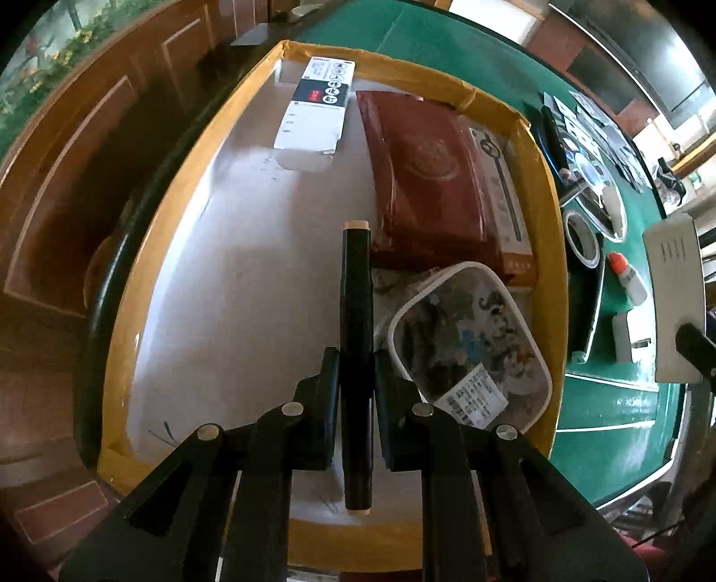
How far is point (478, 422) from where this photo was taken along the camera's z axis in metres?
0.115

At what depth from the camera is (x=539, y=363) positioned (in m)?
0.120

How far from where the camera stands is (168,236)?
0.119 meters

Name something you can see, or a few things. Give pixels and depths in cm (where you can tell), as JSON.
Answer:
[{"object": "dark red case", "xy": [425, 169], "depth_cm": 15.0}, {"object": "tape roll", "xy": [582, 237], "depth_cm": 19.4}, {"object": "white charger", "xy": [627, 335]}, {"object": "black pen", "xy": [356, 290], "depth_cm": 11.9}, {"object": "yellow cardboard box", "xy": [188, 178], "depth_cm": 12.2}, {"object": "clear plastic tub", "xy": [470, 340]}]

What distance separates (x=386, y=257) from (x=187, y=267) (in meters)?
0.112

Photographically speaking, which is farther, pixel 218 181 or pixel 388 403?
pixel 218 181

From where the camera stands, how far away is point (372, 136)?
157 mm

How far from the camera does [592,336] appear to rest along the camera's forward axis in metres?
0.163

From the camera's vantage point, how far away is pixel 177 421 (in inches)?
4.53

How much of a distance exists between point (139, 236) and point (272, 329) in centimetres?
11.6

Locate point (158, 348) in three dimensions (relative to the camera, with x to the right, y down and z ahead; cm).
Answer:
(-11.0, 3.1, 12.2)

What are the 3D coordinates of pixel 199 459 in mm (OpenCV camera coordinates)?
(-43, 45, 56)

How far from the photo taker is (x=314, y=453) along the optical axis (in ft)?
0.222

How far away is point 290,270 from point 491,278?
104 millimetres

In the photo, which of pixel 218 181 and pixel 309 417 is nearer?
pixel 309 417

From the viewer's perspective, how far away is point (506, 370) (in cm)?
12.0

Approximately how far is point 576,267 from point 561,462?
0.166m

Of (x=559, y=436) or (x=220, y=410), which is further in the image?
(x=559, y=436)
